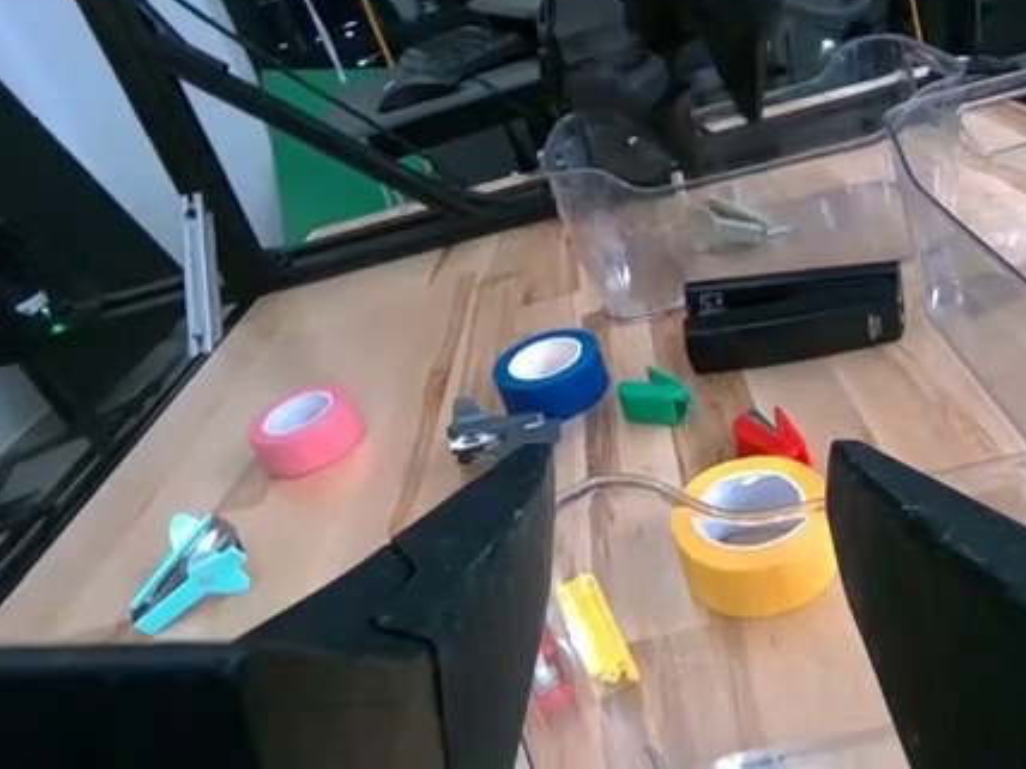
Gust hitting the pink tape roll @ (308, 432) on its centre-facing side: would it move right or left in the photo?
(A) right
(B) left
B
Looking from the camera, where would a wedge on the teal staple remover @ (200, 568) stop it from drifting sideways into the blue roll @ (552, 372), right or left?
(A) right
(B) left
A
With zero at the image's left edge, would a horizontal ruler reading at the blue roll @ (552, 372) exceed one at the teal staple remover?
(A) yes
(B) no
A
